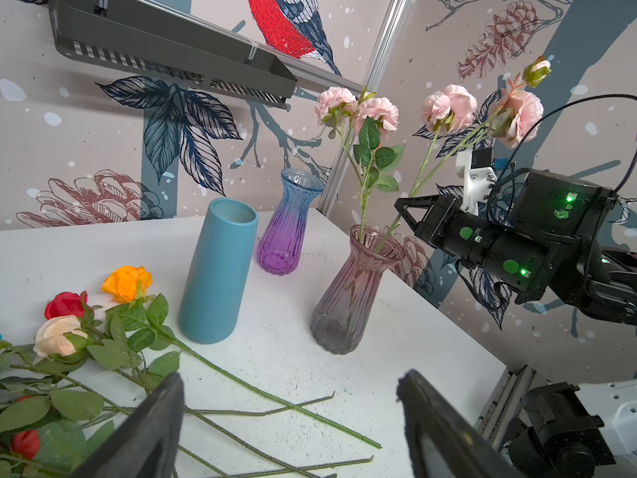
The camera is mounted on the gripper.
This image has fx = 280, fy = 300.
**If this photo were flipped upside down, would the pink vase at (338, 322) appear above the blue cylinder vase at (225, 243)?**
yes

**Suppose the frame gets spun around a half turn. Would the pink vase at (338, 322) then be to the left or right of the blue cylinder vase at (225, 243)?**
left

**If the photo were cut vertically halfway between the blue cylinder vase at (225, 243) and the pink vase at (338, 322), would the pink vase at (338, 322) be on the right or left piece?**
right

